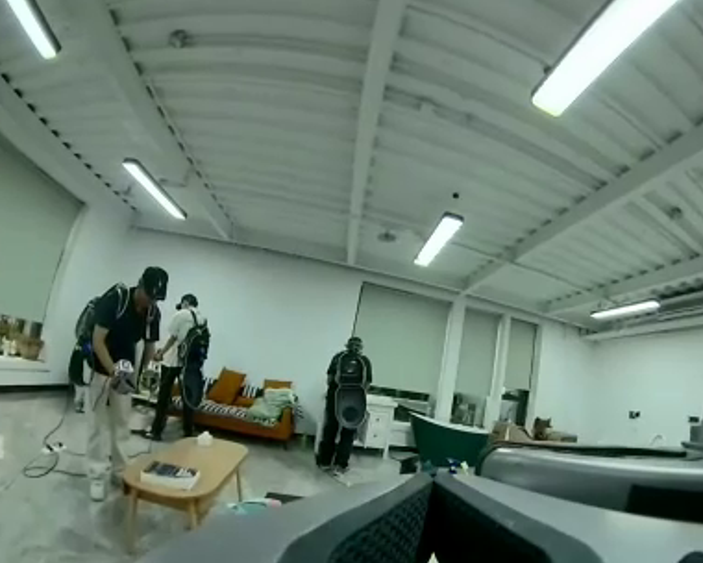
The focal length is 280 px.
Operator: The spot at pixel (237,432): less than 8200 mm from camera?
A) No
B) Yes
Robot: B
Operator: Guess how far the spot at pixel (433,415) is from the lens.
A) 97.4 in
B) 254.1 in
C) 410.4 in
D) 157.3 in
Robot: D
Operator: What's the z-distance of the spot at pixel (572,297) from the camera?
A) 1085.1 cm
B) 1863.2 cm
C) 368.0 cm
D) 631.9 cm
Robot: C
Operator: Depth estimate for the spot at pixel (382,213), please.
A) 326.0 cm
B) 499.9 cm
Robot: A
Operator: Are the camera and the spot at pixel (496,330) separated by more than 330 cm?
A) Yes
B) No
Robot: A
